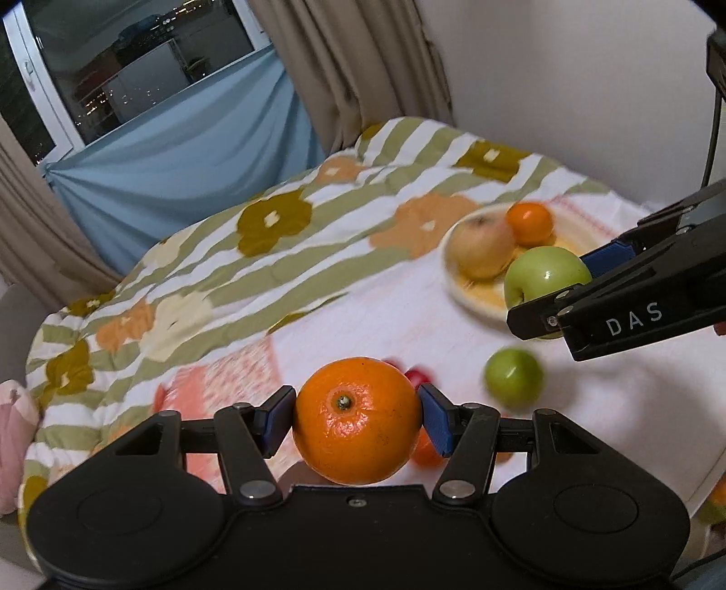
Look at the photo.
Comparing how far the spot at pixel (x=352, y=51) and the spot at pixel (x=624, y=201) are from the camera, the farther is the spot at pixel (x=352, y=51).
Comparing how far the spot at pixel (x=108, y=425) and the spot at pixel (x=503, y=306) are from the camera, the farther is the spot at pixel (x=108, y=425).
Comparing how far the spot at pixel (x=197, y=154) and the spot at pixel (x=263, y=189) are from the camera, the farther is the spot at pixel (x=263, y=189).
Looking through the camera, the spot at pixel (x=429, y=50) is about 107.2 centimetres away.
